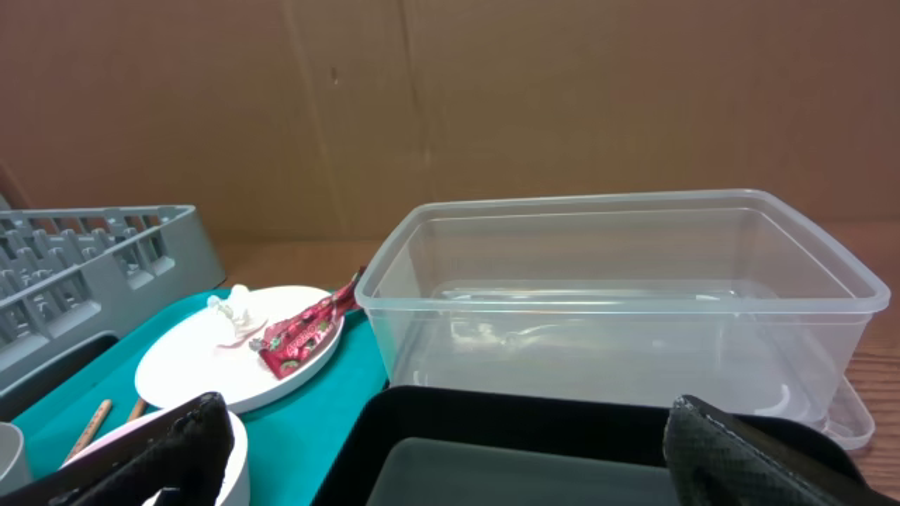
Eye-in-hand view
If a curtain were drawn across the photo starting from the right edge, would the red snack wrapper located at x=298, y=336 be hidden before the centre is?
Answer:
no
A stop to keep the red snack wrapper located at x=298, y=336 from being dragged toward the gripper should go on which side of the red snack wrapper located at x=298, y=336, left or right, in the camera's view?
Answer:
right
